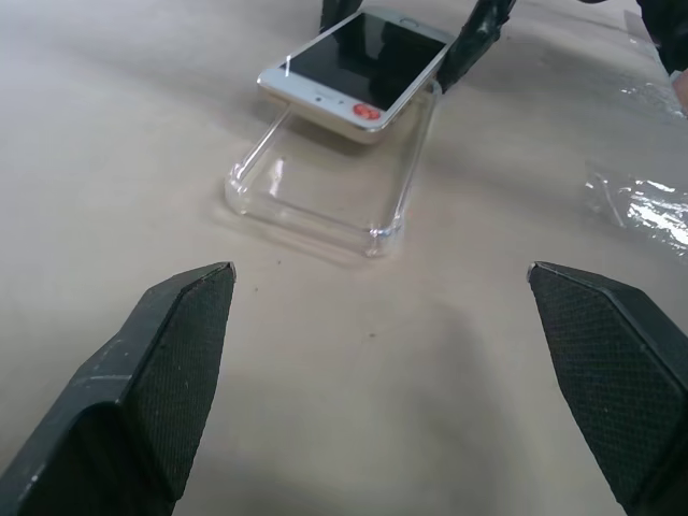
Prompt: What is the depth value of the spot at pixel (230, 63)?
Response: roughly 20.4 centimeters

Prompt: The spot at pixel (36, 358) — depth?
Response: roughly 9.6 centimeters

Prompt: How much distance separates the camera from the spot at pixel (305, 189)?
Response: roughly 15.2 centimeters

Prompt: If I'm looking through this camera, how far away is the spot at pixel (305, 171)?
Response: roughly 15.8 centimeters

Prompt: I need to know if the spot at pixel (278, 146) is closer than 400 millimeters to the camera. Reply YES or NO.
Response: YES

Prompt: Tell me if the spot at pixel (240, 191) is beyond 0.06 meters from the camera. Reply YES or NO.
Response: YES

